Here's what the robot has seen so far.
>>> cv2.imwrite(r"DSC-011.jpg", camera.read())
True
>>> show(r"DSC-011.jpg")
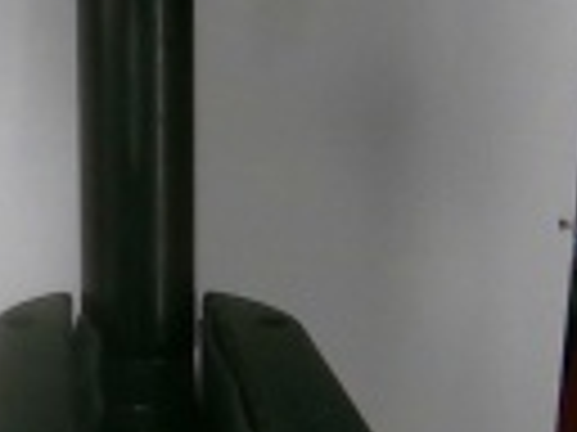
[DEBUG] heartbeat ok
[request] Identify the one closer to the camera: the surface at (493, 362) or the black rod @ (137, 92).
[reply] the black rod @ (137, 92)
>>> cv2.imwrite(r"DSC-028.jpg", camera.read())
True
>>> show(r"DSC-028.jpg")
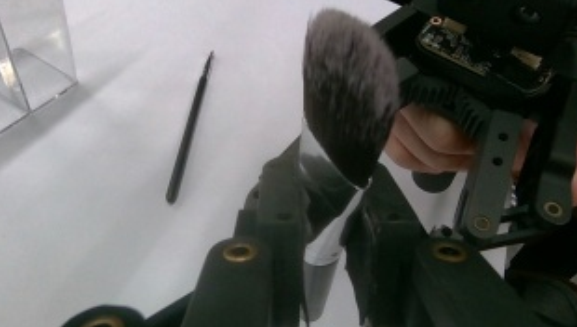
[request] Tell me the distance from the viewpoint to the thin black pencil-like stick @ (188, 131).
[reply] 27.7 cm
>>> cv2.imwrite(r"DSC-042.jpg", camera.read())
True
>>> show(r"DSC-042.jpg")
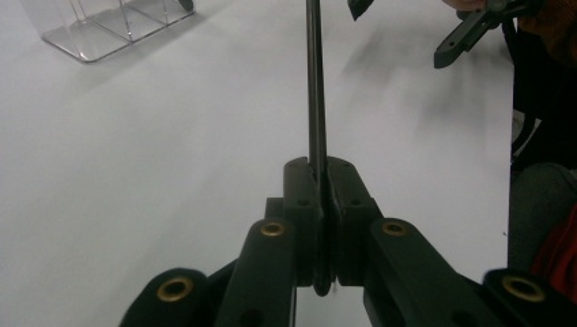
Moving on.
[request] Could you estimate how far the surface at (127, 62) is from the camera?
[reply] 24.0 cm
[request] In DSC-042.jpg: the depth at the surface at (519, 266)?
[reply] 24.6 cm
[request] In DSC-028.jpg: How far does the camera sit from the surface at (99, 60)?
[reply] 30.1 cm
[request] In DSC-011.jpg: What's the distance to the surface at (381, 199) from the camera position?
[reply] 18.0 cm
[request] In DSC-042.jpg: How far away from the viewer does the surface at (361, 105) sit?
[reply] 25.4 cm
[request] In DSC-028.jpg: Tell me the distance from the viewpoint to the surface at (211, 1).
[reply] 38.6 cm
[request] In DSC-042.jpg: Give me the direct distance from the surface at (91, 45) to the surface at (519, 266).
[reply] 38.7 cm
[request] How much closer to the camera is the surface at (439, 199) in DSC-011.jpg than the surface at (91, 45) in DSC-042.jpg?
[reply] 4.0 cm
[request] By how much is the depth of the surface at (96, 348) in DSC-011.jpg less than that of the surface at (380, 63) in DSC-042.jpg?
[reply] 21.2 cm
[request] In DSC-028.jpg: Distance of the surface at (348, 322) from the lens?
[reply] 22.6 cm
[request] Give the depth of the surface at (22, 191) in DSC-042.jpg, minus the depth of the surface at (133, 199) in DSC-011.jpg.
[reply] 7.6 cm
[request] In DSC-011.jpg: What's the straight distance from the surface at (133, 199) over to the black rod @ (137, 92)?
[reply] 0.9 cm
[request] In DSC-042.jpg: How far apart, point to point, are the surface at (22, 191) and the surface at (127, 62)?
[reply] 12.7 cm
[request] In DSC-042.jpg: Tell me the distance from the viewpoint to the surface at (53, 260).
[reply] 14.3 cm
